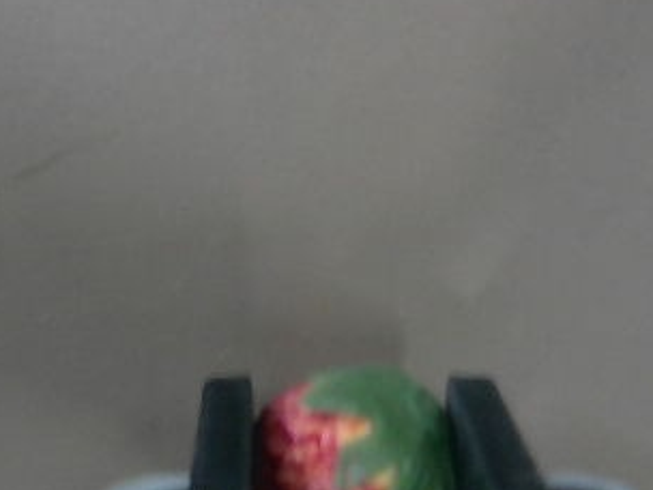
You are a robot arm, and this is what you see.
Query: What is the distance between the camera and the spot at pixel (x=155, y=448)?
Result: about 16.7 centimetres
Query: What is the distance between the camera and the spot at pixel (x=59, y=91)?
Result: about 14.3 centimetres
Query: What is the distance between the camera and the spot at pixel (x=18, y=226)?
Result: about 15.1 centimetres
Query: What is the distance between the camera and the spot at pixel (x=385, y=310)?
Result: about 15.9 centimetres
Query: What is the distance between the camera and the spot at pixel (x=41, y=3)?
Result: about 13.8 centimetres
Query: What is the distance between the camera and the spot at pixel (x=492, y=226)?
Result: about 15.4 centimetres
